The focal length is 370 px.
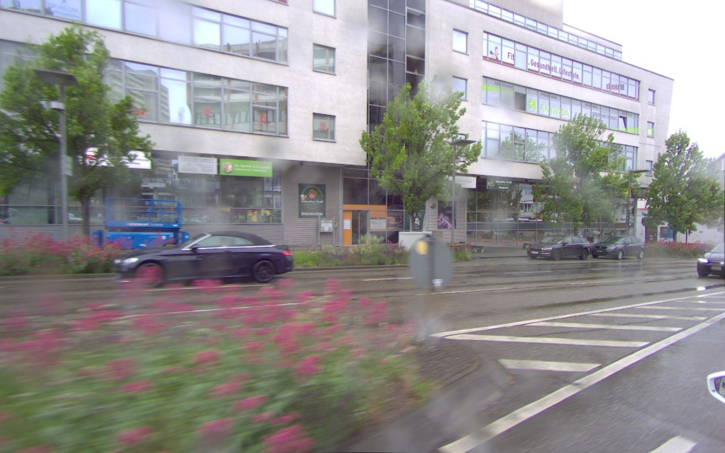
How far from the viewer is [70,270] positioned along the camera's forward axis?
10.8 metres

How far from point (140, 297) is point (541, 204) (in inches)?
1242

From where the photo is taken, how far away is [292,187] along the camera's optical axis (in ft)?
82.7

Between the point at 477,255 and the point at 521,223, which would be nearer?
the point at 477,255

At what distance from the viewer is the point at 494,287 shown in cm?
996

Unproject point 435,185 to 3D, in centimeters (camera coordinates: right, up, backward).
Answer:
(450, 270, -2384)

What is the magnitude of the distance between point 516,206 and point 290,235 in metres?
22.2

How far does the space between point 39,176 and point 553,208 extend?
116ft

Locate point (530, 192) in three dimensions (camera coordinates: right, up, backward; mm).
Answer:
(14421, 3100, -32399)

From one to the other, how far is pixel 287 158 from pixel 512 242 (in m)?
22.4

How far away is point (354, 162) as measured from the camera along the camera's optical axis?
1019 inches

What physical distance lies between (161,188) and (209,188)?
2.60 m

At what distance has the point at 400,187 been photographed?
24.2 metres

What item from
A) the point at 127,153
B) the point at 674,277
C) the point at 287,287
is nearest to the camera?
the point at 287,287

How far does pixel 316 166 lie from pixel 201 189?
24.9ft

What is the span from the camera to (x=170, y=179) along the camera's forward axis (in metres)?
21.8

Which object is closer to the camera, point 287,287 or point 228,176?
point 287,287

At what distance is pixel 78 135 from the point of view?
1558 cm

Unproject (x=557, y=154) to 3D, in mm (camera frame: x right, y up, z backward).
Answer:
(15934, 5955, -30804)

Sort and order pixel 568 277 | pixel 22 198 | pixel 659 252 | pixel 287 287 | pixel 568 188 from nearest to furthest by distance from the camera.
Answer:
pixel 287 287 → pixel 568 277 → pixel 22 198 → pixel 659 252 → pixel 568 188

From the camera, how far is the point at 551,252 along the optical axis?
2204cm

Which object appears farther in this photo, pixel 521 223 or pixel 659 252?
pixel 521 223

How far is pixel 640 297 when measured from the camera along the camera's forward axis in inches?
343
